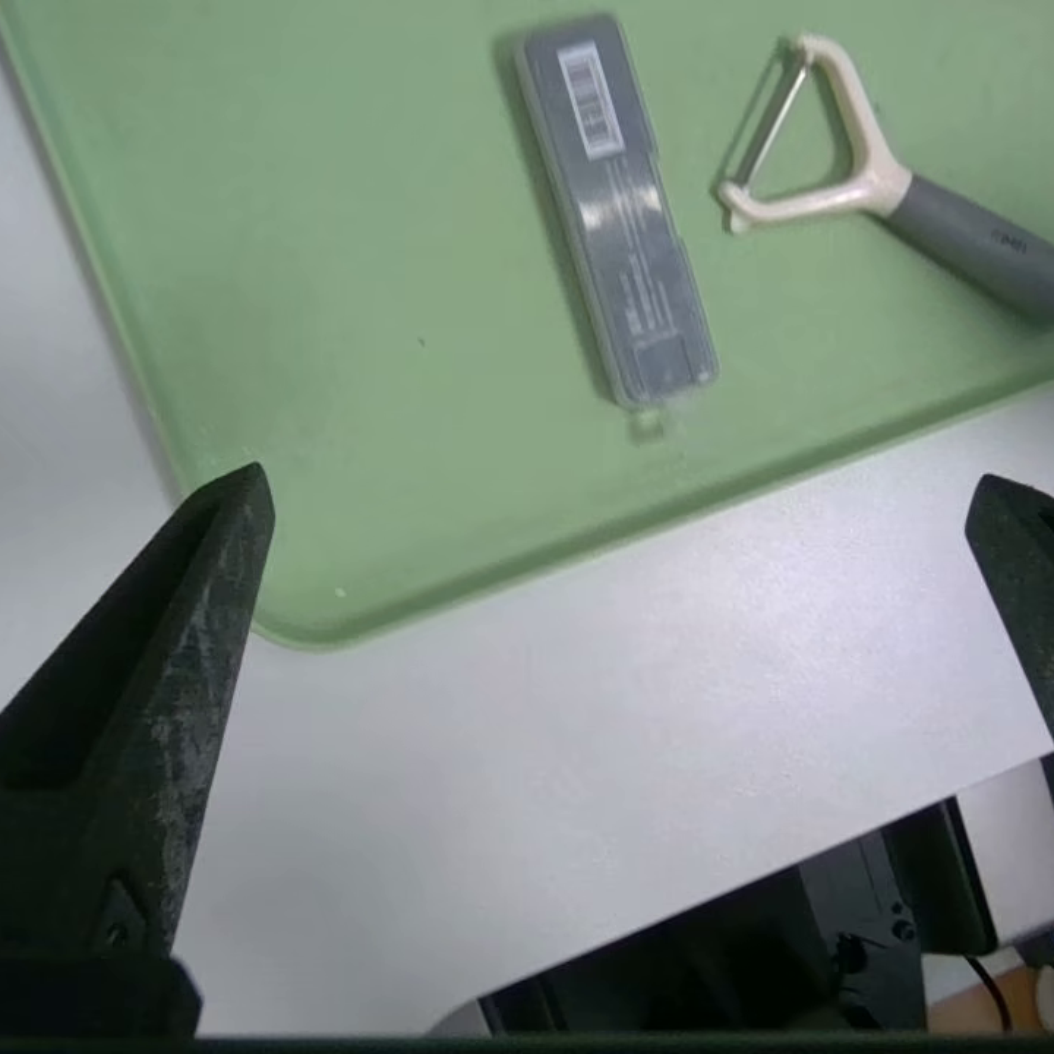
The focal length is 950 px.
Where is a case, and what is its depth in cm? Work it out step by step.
Pixel: (614, 221)
Opposite edges: (561, 227), (665, 197)
Apparent size = sqrt((665 - 561)**2 + (227 - 197)**2) = 108 px
Real size ~ 3.6 cm
Depth = focal length * real size / apparent size = 950 * 3.6 / 108 = 31.7 cm
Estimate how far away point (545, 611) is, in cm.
33.4
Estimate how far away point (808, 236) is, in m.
0.34
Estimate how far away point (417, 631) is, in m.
0.33
